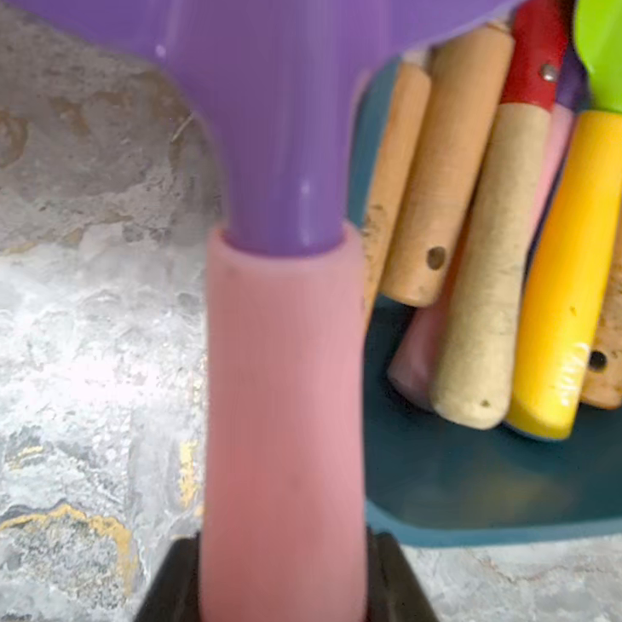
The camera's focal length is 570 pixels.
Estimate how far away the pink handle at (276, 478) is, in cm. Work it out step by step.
True size ~ 1.8 cm
Endpoints: (206, 478), (362, 478)
Apparent size = 362 - 206 = 156 px
Depth = focal length * true size / apparent size = 570 * 1.8 / 156 = 6.6 cm
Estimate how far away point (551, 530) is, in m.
0.156
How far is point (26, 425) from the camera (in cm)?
16.6
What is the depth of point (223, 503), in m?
0.067
